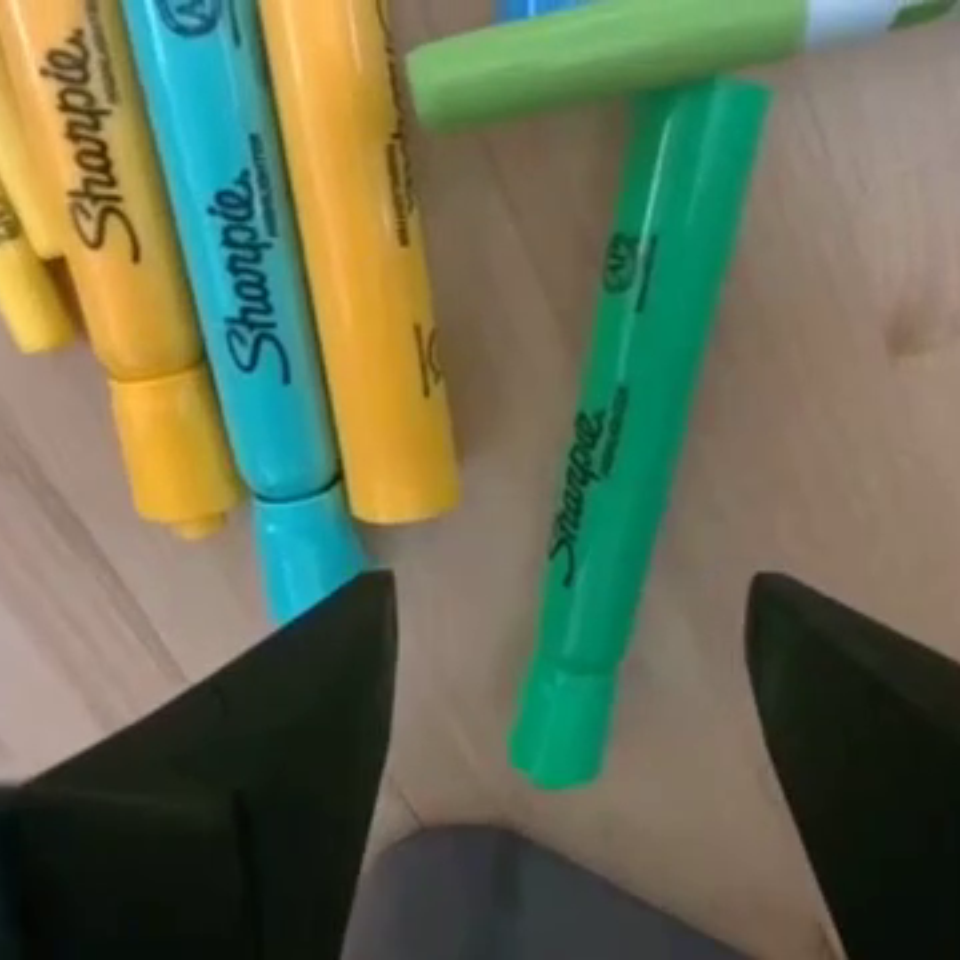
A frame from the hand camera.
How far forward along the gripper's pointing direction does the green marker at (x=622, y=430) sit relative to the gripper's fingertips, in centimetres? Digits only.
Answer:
2.7
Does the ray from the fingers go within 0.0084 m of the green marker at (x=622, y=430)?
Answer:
No
